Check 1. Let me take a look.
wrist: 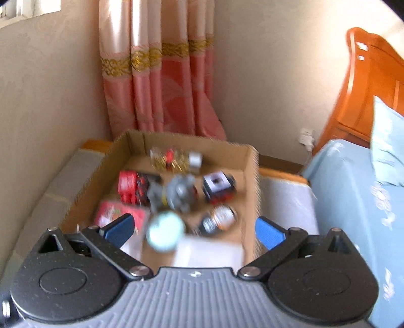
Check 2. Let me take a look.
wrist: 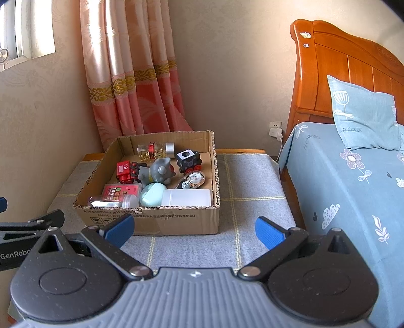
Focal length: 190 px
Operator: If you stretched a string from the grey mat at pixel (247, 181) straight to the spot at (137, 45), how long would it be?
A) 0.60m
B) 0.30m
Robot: A
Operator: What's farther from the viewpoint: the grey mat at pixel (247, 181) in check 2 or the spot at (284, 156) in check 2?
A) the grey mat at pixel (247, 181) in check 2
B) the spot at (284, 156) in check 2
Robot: B
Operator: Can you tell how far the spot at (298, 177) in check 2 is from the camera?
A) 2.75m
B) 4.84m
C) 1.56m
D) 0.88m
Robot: D
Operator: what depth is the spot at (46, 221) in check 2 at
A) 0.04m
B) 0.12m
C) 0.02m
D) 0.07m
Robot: B
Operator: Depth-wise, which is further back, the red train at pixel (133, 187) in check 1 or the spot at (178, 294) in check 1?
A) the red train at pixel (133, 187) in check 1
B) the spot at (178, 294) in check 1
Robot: A
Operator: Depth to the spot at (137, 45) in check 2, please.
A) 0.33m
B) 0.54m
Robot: B
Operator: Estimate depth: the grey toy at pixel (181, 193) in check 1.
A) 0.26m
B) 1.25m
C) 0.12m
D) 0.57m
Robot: A
